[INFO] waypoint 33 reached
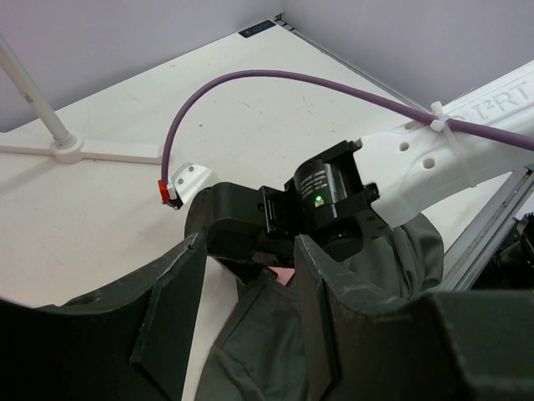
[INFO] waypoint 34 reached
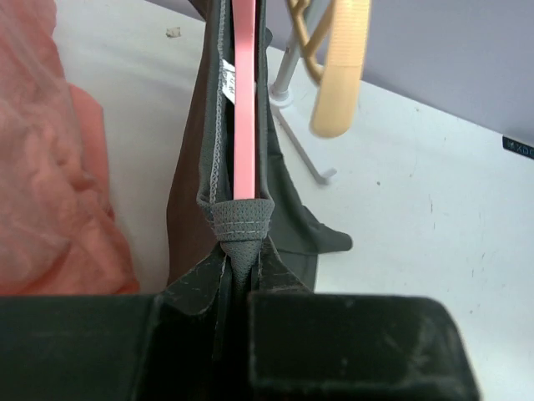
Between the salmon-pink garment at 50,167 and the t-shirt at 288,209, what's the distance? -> around 32.4 centimeters
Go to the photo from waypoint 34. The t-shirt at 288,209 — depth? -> around 51.7 centimeters
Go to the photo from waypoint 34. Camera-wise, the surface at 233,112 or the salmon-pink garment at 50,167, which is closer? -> the surface at 233,112
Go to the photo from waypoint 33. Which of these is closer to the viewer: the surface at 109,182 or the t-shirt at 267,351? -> the t-shirt at 267,351
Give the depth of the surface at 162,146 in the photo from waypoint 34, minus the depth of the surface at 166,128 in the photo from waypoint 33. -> -11.2 centimeters
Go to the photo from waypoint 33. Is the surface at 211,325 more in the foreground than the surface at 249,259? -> no
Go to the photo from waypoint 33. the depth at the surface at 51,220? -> around 52.5 centimeters
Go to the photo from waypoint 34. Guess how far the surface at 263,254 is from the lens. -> around 11.2 centimeters
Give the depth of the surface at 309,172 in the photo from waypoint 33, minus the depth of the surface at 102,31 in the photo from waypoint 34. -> -29.7 centimeters
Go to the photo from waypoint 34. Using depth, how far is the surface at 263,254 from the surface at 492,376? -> around 61.6 centimeters
